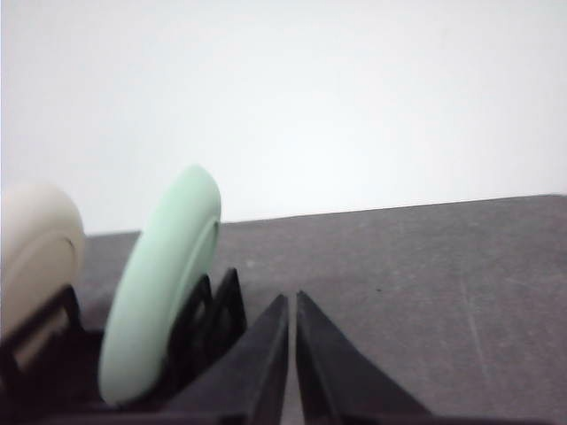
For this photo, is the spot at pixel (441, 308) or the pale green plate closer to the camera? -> pale green plate
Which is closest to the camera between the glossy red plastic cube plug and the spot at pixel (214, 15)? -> not in frame
